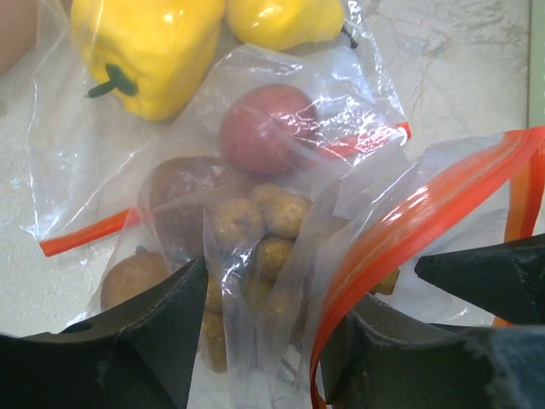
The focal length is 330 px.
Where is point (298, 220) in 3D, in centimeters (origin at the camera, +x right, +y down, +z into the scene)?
(1.1, 0.6, 16.1)

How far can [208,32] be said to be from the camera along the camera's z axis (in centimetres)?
18.3

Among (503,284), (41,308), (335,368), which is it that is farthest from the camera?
(41,308)

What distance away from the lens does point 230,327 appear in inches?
5.78

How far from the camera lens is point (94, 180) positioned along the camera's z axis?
22.1cm

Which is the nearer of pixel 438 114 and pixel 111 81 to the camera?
pixel 111 81

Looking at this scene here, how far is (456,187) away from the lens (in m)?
0.093

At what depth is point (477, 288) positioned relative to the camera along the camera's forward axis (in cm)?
16.7

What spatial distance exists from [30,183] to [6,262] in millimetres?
52

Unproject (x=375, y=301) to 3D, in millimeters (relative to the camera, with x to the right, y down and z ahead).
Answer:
(28, 27, 94)

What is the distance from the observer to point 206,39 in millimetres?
187

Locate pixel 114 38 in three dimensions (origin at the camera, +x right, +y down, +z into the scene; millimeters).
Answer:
(-85, -88, 171)

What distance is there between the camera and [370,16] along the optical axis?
26.8 centimetres

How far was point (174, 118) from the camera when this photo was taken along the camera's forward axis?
0.232m

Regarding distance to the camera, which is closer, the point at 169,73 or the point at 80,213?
the point at 169,73

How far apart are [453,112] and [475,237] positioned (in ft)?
0.346

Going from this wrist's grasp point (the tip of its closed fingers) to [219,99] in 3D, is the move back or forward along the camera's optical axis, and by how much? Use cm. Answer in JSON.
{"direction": "forward", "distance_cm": 7.7}

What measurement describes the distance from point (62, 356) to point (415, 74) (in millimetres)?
300

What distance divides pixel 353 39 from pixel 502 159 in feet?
0.678

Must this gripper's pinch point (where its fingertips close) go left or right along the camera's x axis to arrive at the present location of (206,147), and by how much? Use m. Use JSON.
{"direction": "left", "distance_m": 0.039}

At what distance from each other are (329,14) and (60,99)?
0.620ft

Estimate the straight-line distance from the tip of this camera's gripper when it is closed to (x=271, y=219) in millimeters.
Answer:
26

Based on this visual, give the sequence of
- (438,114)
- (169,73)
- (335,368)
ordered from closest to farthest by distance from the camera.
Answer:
(335,368), (169,73), (438,114)

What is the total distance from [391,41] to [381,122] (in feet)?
0.236

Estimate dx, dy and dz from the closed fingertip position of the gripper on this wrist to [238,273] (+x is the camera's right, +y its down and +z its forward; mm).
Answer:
(-10, 5, 5)

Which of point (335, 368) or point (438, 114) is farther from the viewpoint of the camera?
point (438, 114)

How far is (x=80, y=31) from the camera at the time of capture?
177 mm
